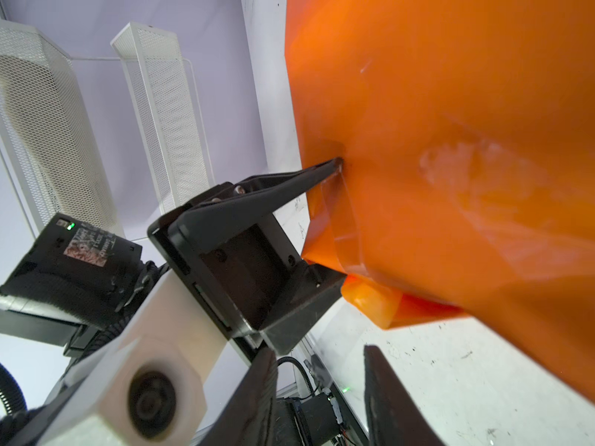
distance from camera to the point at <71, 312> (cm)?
That's 16.1 cm.

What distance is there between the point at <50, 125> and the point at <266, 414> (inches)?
roughly 19.2 in

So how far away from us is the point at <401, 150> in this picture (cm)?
Looks like 8.0 cm.

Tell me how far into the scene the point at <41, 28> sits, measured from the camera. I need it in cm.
I'd estimate 45.2 cm.

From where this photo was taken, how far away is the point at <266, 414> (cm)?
The camera is 8.1 cm from the point at <266, 414>.

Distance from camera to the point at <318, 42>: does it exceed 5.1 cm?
yep

